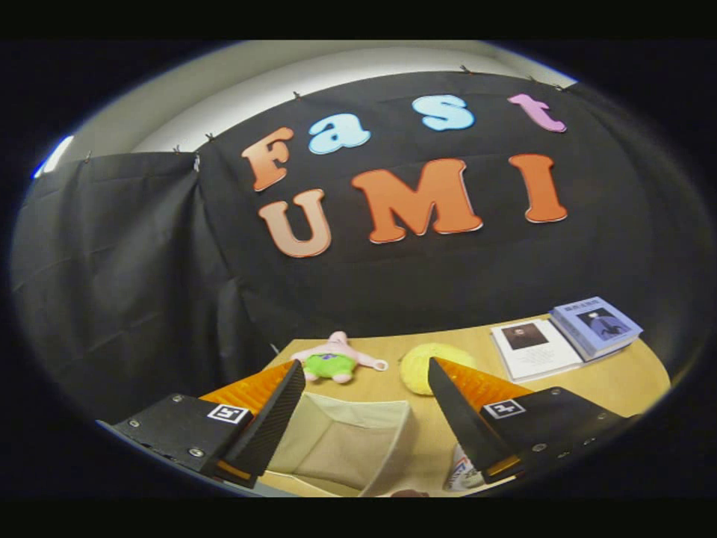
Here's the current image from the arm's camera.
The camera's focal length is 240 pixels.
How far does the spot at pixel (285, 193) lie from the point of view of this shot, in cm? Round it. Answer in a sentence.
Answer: The distance between the lens and the spot at pixel (285, 193) is 84 cm.
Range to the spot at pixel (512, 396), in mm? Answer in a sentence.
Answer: Measured from the camera, the spot at pixel (512, 396) is 79 mm away.
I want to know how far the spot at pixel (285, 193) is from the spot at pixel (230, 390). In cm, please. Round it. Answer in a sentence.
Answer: Measured in 3D, the distance from the spot at pixel (285, 193) to the spot at pixel (230, 390) is 87 cm.
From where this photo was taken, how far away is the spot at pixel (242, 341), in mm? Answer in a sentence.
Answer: Measured from the camera, the spot at pixel (242, 341) is 1006 mm away.
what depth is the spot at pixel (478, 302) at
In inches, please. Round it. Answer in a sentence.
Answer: The camera sees the spot at pixel (478, 302) at a depth of 30 in.
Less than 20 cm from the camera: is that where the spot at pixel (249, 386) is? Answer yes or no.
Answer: yes
